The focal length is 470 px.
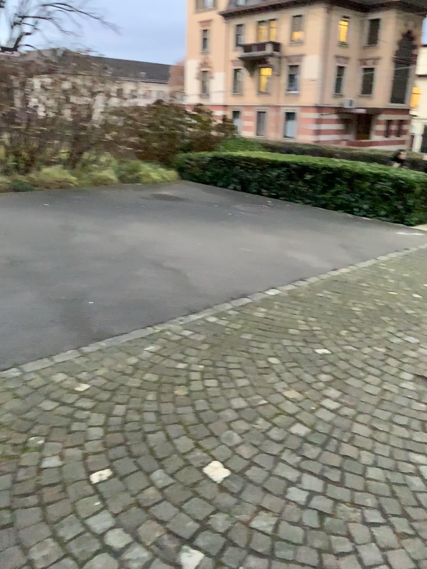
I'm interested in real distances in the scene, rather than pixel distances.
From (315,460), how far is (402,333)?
1.75m

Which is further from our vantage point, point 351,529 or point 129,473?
point 129,473

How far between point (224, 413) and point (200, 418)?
0.45 ft

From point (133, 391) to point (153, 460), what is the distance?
1.93 feet

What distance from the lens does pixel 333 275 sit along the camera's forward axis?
4.86m

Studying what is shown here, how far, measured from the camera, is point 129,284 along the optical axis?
4.34m

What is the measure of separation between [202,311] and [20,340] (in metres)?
1.38

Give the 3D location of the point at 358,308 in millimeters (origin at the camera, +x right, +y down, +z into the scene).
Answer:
(1240, 262, 4027)

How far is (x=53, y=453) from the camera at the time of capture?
2.17m

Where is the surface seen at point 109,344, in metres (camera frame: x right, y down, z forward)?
(-0.71, 0.45, 3.22)

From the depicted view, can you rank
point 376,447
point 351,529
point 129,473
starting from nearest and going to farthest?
1. point 351,529
2. point 129,473
3. point 376,447

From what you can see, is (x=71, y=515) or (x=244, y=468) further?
(x=244, y=468)

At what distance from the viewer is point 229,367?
301 cm

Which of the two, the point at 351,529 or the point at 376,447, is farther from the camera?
the point at 376,447

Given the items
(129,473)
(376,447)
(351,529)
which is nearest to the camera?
(351,529)

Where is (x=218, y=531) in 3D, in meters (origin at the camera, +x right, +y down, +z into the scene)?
(0.02, 0.97, 1.82)

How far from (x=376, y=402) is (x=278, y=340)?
0.88m

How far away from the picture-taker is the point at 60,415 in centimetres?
244

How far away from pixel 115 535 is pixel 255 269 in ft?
11.3

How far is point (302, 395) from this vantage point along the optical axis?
107 inches

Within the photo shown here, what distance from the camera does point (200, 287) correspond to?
437 cm

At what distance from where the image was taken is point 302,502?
196cm

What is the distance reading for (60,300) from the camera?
12.9ft
